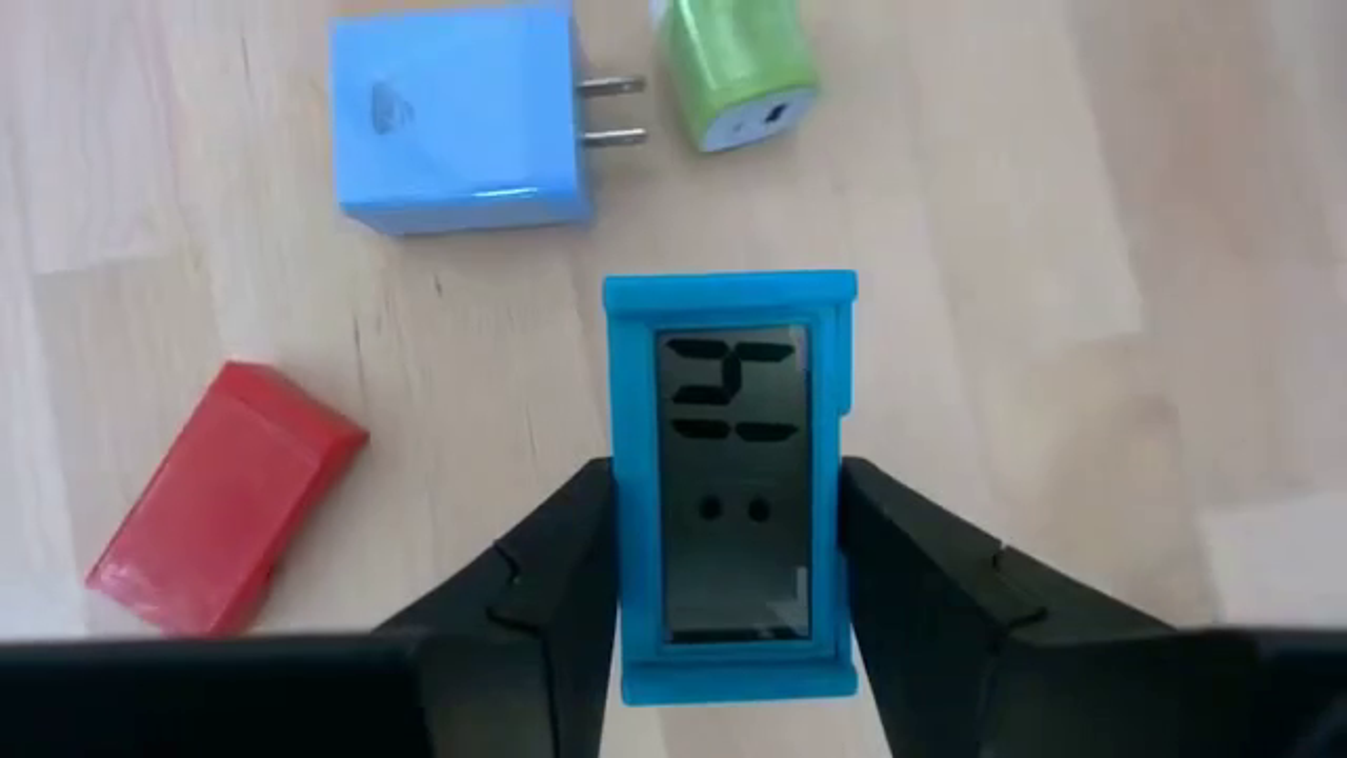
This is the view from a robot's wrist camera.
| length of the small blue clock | 6 cm |
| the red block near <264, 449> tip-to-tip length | 6 cm |
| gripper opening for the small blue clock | 3 cm |
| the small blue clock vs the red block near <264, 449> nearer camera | the small blue clock |
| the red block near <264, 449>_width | 3 cm |
